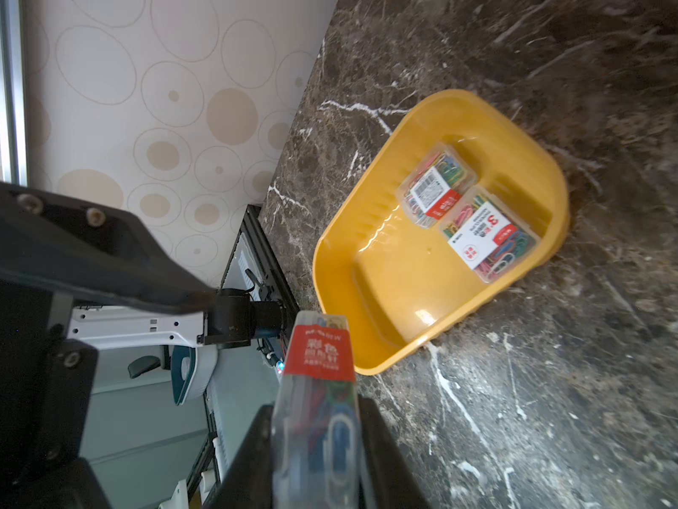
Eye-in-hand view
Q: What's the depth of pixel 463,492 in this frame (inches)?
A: Approximately 10.8 inches.
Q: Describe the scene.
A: A gripper holds a clear plastic case with a red label near a yellow tray on a dark marbled surface. Two similar cases of colorful paper clips lie in the tray. Behind are a wall with a circle pattern and some black and white equipment.
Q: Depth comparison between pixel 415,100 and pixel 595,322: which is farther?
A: Pixel 415,100.
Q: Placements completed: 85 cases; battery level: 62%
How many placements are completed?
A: 85 cases have been placed so far.
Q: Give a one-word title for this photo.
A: Sorting
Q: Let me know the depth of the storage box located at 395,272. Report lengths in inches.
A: Approximately 13.5 inches.
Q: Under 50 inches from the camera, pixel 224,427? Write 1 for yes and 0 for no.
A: 1
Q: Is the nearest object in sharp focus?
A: No, slightly blurry
